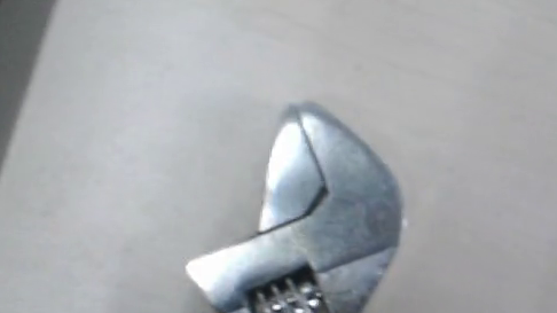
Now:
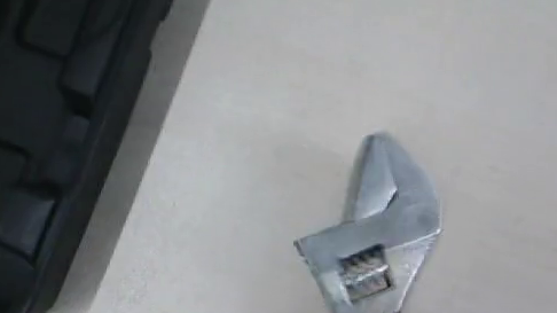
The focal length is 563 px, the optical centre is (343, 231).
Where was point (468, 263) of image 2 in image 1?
[534, 166]
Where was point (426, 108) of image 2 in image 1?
out of view
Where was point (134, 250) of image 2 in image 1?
[48, 155]
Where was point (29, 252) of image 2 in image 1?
out of view
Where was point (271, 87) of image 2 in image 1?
out of view
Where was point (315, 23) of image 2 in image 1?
out of view
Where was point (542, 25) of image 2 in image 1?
out of view
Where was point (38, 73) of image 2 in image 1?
out of view
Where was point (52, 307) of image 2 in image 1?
out of view
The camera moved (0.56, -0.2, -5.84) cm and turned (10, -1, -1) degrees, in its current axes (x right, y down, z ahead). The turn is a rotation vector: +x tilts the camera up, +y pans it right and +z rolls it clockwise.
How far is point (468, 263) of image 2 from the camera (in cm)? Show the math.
Same point in image 1: (534, 166)
Lens distortion: small
With the camera's turn undone = (534, 166) rotated by (-10, 1, 1) degrees = (544, 268)
Shift in x = 544 - 468 = 76 px
Pixels from centre = 544 - 343 = 201 px
Depth = (focal length * move right - pixels from centre * move ahead) / shift = (563 * 0.56 - 201 * (-5.84)) / 76 = (315.28 - (-1173.84)) / 76 = 1489.12 / 76 = 19.6 cm
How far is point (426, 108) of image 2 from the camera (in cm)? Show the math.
Same point in image 1: out of view, so can't triangulate
Depth ≈ 19.9 cm
